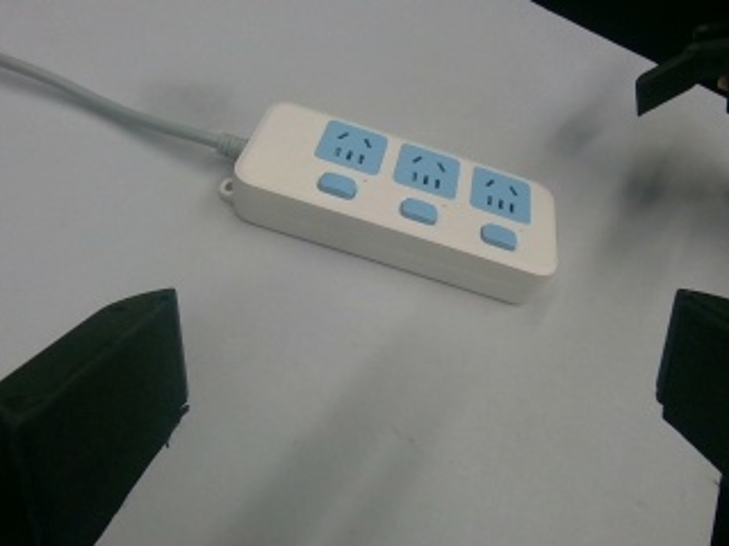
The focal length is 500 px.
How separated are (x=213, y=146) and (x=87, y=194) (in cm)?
6.6

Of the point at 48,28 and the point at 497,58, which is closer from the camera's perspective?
the point at 48,28

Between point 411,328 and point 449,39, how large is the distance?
29.0cm

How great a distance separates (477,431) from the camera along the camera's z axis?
0.708ft

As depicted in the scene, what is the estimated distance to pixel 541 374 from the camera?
0.786 feet

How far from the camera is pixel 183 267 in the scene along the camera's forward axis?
23.4 cm

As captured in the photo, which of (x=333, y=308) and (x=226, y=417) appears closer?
(x=226, y=417)

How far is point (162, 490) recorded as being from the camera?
0.179 meters

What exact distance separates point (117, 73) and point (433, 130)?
0.204m

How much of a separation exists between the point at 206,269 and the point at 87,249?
2.12 inches

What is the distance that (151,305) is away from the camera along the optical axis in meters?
0.080

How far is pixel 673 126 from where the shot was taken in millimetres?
410

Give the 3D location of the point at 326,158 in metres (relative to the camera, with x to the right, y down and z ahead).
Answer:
(-0.019, -0.059, 0.255)

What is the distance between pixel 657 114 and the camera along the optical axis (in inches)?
16.42

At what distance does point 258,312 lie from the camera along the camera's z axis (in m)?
0.229

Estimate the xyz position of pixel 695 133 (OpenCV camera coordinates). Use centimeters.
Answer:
(28.2, -11.9, 41.1)

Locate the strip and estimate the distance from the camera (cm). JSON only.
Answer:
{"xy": [395, 199], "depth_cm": 24.7}

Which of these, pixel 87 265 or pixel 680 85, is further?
pixel 680 85
